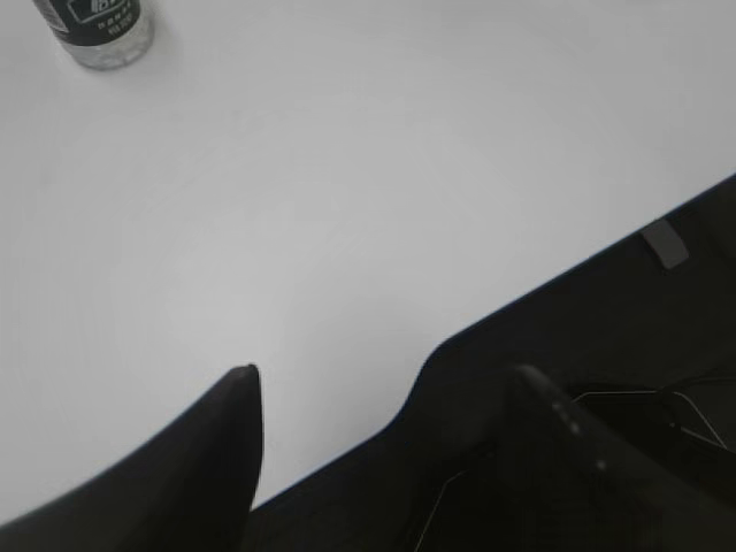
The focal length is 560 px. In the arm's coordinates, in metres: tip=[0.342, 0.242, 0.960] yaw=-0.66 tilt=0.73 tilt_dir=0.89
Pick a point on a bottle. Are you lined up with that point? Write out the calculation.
Bottle: at (106, 35)
Where the gripper would land if it went straight down: (368, 452)
Error right in the image ≈ -0.166 m
Error up in the image ≈ 0.246 m
Image right, in the arm's axes = (cos(yaw), sin(yaw)) = (cos(-0.66), sin(-0.66)) = (0.790, -0.613)
Image up, in the arm's axes = (-sin(yaw), cos(yaw)) = (0.613, 0.790)
Move = error right * image right + error up * image up = -0.166 * (0.790, -0.613) + 0.246 * (0.613, 0.790) = (0.020, 0.296) m
Goal = tip + move = (0.342, 0.242) + (0.020, 0.296) = (0.362, 0.538) m
Length of the move = sqrt(0.020^2 + 0.296^2) = 0.297 m
Lined up (within 0.02 m)? 0.297 >= 0.02, so no
